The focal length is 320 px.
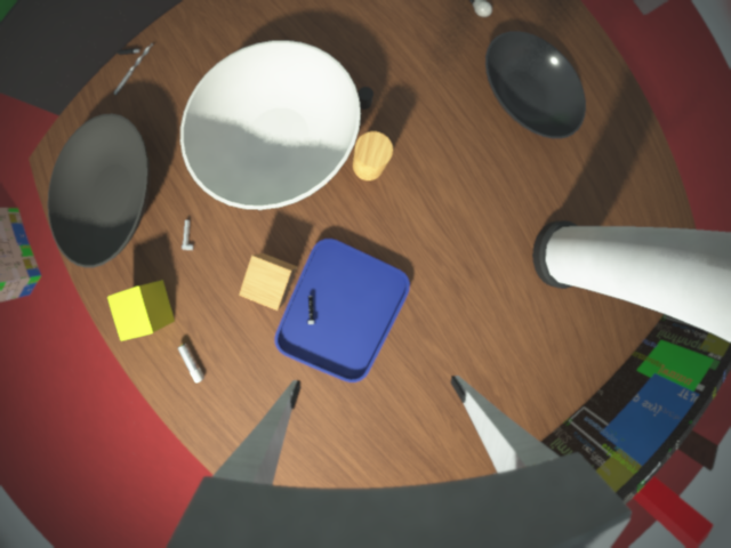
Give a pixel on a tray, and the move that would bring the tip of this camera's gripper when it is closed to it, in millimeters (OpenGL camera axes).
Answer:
(342,311), offset (-33, 13, -206)

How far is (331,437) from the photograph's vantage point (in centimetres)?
38.0

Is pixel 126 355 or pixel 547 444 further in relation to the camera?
pixel 547 444

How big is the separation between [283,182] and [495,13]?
0.404 metres

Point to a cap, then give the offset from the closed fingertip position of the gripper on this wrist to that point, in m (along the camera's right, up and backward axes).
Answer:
(366, 97), offset (-0.005, 0.249, -0.157)

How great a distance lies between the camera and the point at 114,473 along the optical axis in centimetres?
114.4

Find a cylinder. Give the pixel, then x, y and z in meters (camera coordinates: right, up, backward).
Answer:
(371, 155), at (0.006, 0.110, -0.281)

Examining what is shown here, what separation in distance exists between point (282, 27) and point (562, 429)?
71.7 centimetres

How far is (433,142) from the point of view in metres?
0.348

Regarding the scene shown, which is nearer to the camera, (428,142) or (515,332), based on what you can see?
(428,142)

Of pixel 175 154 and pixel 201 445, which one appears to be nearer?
pixel 175 154

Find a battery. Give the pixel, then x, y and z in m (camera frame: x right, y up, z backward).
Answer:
[191, 362], at (-0.217, -0.110, -0.343)

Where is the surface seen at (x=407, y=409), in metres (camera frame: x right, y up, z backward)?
(0.054, -0.175, -0.382)

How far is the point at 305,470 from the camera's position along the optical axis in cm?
38.4

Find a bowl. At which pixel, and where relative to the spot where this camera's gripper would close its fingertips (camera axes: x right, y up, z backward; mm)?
[270, 125], offset (-117, 228, -175)

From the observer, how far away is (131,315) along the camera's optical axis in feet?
0.955

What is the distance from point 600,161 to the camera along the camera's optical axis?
0.365 metres

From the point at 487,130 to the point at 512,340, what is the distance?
0.898 ft

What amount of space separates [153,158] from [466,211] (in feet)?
1.316

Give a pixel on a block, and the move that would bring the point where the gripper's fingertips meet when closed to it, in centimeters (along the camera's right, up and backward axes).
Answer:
(267, 281), offset (-10.4, 4.8, -15.6)

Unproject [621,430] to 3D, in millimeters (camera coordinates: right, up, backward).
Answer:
(370, -226, -310)

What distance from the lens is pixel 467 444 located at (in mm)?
396

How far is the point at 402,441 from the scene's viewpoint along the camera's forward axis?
0.388m
